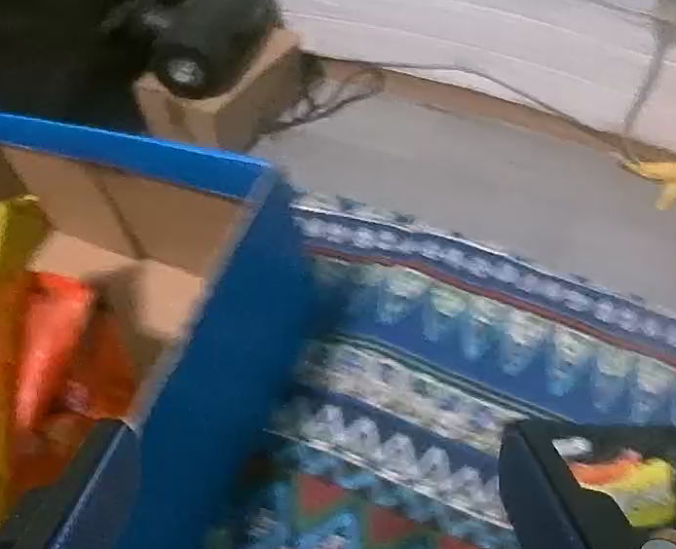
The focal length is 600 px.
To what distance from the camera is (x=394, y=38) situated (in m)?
0.901

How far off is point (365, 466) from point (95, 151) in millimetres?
204

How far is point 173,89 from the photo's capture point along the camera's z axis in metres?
0.846

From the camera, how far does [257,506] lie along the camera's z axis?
0.263 metres

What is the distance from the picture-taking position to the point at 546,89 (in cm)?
84.5

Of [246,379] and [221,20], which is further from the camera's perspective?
[221,20]

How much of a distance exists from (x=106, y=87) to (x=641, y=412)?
0.837 metres

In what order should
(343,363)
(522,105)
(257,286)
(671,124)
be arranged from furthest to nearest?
(522,105)
(671,124)
(343,363)
(257,286)

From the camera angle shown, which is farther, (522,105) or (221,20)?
(522,105)

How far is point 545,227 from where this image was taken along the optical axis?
0.806m

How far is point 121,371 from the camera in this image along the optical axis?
266 millimetres

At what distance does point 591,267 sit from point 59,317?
2.304 feet

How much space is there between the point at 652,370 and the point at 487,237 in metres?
0.539

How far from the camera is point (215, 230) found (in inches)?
11.66

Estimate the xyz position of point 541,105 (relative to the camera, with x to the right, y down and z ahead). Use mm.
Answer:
(317, -263, 875)

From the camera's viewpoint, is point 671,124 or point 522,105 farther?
point 522,105

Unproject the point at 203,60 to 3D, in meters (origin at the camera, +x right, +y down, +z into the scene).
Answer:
(-0.188, -0.301, 0.794)

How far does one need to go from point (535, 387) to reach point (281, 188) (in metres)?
0.161

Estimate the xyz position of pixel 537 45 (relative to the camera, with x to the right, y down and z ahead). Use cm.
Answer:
(28.9, -33.1, 79.3)

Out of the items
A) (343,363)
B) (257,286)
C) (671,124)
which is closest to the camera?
(257,286)

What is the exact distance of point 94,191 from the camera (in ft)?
1.054

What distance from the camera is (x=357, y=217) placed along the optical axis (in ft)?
1.153

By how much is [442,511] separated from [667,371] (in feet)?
0.456
